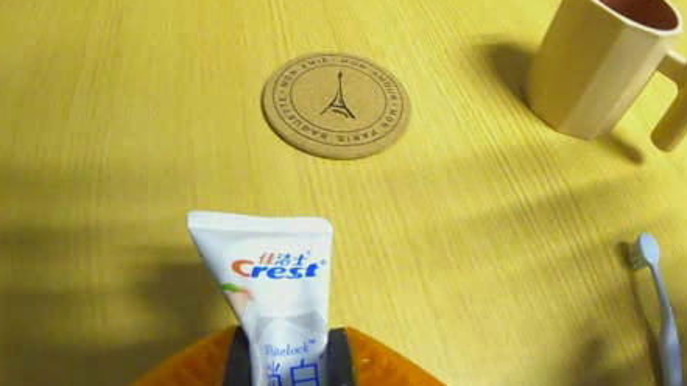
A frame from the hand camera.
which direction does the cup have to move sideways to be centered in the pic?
left

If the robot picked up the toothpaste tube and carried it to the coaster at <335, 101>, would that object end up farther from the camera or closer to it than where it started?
farther

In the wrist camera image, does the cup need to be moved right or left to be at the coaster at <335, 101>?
left

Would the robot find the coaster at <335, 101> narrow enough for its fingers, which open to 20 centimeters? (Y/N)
Y.

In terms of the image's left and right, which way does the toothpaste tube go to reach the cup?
right

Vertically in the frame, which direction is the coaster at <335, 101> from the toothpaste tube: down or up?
up

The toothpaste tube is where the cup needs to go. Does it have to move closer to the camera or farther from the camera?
closer

